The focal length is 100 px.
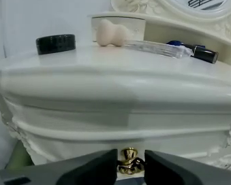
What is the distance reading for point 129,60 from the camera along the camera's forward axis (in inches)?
3.31

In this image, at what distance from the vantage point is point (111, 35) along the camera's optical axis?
0.481 feet

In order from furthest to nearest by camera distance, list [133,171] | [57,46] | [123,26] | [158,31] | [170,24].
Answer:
[158,31]
[170,24]
[123,26]
[57,46]
[133,171]

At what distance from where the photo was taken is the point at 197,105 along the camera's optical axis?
2.08 inches

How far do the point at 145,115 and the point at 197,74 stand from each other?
4.7 centimetres

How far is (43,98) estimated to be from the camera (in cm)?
6.1

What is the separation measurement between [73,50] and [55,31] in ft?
1.513

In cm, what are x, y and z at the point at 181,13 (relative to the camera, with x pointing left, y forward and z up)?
(-24.6, 30.2, 31.9)

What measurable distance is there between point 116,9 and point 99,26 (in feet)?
1.032

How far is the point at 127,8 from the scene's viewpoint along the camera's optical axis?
346 millimetres

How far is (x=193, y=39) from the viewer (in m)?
0.322

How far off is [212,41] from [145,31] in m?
0.293

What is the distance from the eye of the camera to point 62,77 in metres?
0.057

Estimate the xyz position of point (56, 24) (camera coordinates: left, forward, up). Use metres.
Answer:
(0.284, 0.415, 0.316)

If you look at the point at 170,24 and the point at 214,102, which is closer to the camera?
the point at 214,102

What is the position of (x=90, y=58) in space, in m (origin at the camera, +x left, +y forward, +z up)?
(0.018, 0.073, 0.024)

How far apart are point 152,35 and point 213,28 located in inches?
11.23

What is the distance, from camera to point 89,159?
0.071 meters

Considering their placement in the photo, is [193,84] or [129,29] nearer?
[193,84]

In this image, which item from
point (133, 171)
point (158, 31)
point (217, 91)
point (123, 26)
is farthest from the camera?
point (158, 31)

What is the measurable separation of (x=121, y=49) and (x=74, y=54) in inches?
2.71

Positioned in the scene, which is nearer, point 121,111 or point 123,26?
point 121,111

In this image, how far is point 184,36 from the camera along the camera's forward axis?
1.076ft
